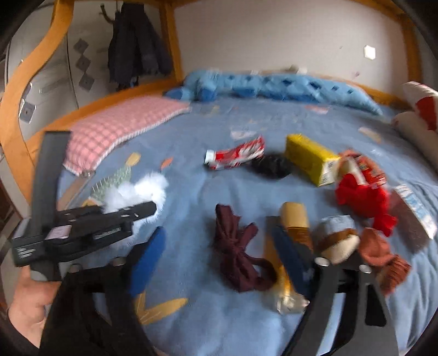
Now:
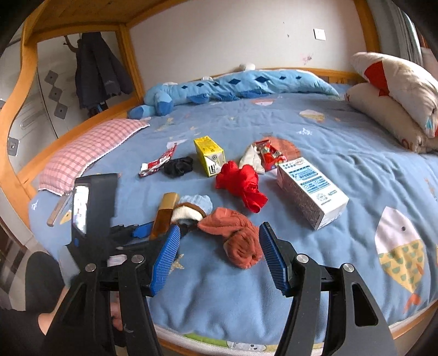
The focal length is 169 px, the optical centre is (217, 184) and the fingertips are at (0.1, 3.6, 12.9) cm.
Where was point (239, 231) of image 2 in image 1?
[394, 260]
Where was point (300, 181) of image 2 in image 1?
[412, 208]
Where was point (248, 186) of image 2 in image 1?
[386, 209]
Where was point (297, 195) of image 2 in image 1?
[409, 221]
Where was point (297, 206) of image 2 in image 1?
[405, 231]
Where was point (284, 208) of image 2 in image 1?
[397, 232]
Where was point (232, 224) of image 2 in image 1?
[386, 253]
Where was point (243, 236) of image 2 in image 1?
[403, 267]
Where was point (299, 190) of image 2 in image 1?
[412, 216]
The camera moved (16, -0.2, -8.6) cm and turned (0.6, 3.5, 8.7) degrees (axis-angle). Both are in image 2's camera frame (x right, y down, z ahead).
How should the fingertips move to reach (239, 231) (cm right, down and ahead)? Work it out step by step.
In image 1: (394, 260)
Lens distortion: too large to triangulate
Estimated depth ≈ 18.2 cm
Right of the camera ≈ 2.4 cm
Down from the camera ≈ 5.3 cm
Offset = (right, down, depth) - fingertips = (2.4, 5.3, 18.2) - (0.1, 3.6, 12.9) = (2.3, 1.7, 5.3) cm
Between the fingers? no
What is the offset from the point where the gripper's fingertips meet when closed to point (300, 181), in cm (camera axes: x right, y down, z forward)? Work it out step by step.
In image 1: (412, 208)
Lens distortion: too large to triangulate
Estimated depth ≈ 21.0 cm
Right of the camera ≈ 11.2 cm
Down from the camera ≈ -0.4 cm
Offset = (right, down, depth) - fingertips = (11.2, -0.4, 21.0) - (0.1, 3.6, 12.9) = (11.1, -4.0, 8.1) cm
Between the fingers? no
